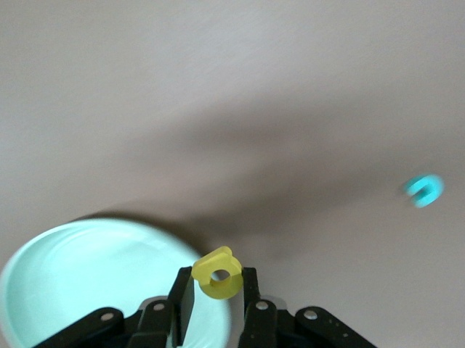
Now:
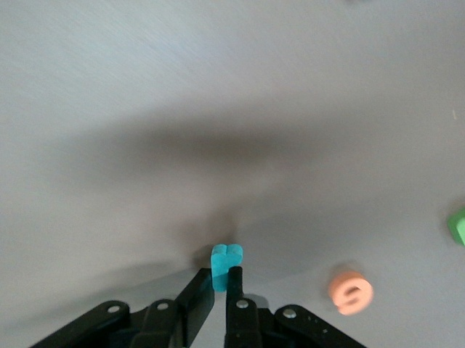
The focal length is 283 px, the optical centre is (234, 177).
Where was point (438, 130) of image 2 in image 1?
out of view
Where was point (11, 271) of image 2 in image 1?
[388, 257]
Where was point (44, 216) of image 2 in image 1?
[416, 226]
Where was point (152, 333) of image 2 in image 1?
on the gripper
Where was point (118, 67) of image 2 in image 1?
out of view
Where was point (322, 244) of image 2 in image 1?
out of view
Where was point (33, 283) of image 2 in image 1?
[397, 264]
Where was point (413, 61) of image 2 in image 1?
out of view
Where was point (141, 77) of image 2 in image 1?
out of view
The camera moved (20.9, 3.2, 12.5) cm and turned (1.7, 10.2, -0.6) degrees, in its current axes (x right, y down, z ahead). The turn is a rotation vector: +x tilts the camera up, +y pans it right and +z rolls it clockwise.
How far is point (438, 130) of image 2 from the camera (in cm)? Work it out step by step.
Match in image 1: out of view, so can't triangulate
Depth by eye ≈ 16.4 cm
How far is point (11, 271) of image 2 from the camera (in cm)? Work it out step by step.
Match in image 1: (388, 257)
Lens distortion: small
Without the rotation = (388, 257) rotated by (-1.7, -10.2, 0.6) degrees = (328, 261)
Parallax in x = 328 - 11 = 317 px
Pixels from centre = 328 - 234 = 94 px
Depth = (focal length × move right - pixels from centre × move ahead) / parallax = (283 × 20.9 - 94 × 12.5) / 317 = (5914.7 - 1175) / 317 = 4739.7 / 317 = 15.0 cm
